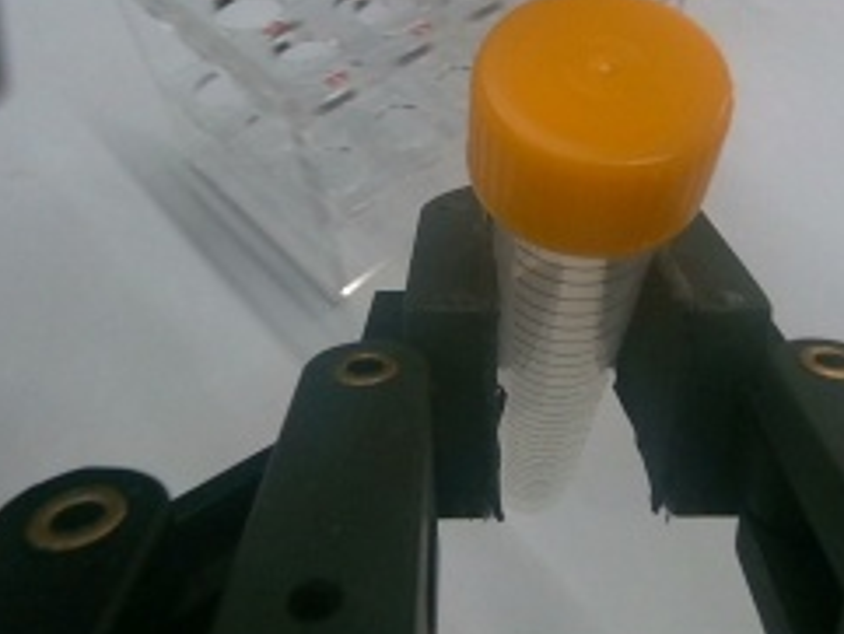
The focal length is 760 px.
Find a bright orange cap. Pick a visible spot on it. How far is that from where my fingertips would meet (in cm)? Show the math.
Where the fingertips would meet: pixel (560, 303), depth ≈ 11.2 cm
Bright orange cap: pixel (600, 89), depth ≈ 5.2 cm
Ahead = object depth - fingertip depth = 5.2 - 11.2 = -6.0 cm
Right of the fingertips ≈ -0.2 cm
Down from the fingertips ≈ -1.8 cm
Distance = sqrt(ahead^2 + right^2 + down^2) = sqrt((-6.0)^2 + (-0.2)^2 + (-1.8)^2) = 6.3 cm
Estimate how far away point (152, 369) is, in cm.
20.3
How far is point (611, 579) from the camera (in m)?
0.173
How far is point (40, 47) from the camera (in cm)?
27.8
